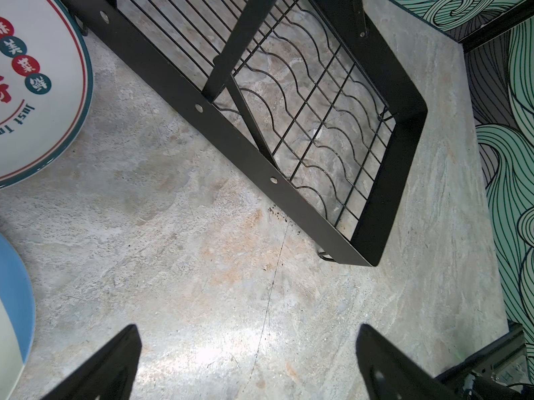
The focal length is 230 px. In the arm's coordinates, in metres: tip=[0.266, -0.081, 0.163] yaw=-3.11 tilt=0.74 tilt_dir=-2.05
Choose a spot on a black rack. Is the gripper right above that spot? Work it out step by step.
Black rack: at (316, 117)
Going straight down, the gripper lands at: (185, 281)
Gap right in the picture: about 0.181 m
Gap up in the picture: about 0.210 m
Picture right, in the arm's axes = (cos(yaw), sin(yaw)) = (cos(-3.11), sin(-3.11)) = (-1.000, -0.032)
Picture up, in the arm's axes = (-sin(yaw), cos(yaw)) = (0.032, -1.000)
Move = gap right * picture right + gap up * picture up = 0.181 * (-1.000, -0.032) + 0.210 * (0.032, -1.000) = (-0.174, -0.216) m
Target = tip + move = (0.266, -0.081) + (-0.174, -0.216) = (0.092, -0.297) m
Distance to move = sqrt((-0.174)^2 + (-0.216)^2) = 0.277 m
Lined up (within 0.02 m)? 0.277 >= 0.02, so no
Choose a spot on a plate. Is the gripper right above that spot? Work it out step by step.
Plate: at (13, 72)
Going straight down, the gripper lands at: (185, 281)
Gap right in the picture: about -0.152 m
Gap up in the picture: about 0.171 m
Picture right, in the arm's axes = (cos(yaw), sin(yaw)) = (cos(-3.11), sin(-3.11)) = (-1.000, -0.032)
Picture up, in the arm's axes = (-sin(yaw), cos(yaw)) = (0.032, -1.000)
Move = gap right * picture right + gap up * picture up = -0.152 * (-1.000, -0.032) + 0.171 * (0.032, -1.000) = (0.157, -0.166) m
Target = tip + move = (0.266, -0.081) + (0.157, -0.166) = (0.423, -0.247) m
Distance to move = sqrt(0.157^2 + (-0.166)^2) = 0.228 m
Lined up (within 0.02 m)? 0.228 >= 0.02, so no
